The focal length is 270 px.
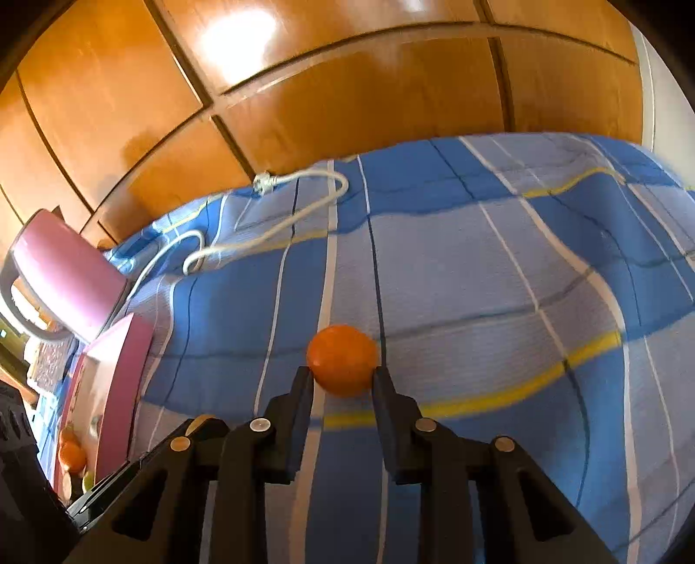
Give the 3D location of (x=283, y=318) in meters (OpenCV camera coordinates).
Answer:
(-0.040, 0.011, 0.185)

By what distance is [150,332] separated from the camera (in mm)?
221

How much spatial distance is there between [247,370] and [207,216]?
0.29m

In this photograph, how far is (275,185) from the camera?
1.090ft

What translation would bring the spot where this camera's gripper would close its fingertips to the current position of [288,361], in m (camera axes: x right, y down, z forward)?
(-0.034, 0.000, 0.033)

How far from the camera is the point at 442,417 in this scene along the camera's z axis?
108 millimetres

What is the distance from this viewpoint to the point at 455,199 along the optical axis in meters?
0.20

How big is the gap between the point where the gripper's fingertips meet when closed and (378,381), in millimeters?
29

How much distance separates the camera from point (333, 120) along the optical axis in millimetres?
289

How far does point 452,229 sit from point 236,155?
0.32m

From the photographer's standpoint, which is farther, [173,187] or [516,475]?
[173,187]

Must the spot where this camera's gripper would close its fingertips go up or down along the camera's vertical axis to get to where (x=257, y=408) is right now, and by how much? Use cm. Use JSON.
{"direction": "down", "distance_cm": 2.7}

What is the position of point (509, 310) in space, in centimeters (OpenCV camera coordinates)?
(9.3, 0.4, 12.8)

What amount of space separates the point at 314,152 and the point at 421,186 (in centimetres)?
18.0

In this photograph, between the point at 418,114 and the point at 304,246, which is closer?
the point at 304,246

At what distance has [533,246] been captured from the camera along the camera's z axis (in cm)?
14.5

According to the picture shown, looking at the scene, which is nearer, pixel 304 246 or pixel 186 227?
pixel 304 246

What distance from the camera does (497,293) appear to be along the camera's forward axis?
0.448 ft

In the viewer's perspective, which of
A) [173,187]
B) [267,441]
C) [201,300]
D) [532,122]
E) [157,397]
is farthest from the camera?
[173,187]

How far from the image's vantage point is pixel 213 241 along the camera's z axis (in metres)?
0.31

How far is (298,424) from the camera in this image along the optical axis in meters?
0.09

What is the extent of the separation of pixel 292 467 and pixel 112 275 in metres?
0.45

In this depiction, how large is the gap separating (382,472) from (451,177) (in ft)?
0.80

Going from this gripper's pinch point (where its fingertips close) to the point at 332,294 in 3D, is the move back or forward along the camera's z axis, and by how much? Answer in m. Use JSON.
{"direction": "forward", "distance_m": 0.054}

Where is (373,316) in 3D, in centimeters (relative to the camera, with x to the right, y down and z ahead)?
(1.9, 0.8, 15.9)

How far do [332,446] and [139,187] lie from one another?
1.645 ft

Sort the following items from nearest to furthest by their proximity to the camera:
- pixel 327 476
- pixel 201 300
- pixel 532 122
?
pixel 327 476 → pixel 201 300 → pixel 532 122
